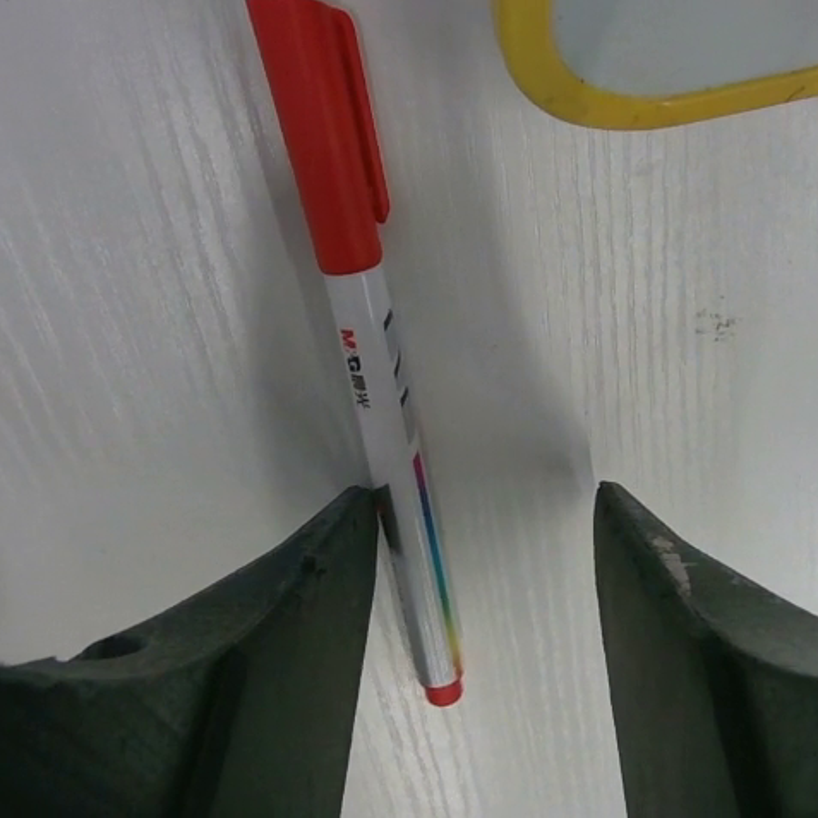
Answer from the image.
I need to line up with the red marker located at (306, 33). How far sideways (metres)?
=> 0.024 m to the left.
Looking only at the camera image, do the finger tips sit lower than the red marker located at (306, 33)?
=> Yes.
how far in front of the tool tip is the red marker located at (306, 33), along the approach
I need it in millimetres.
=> 28 mm.
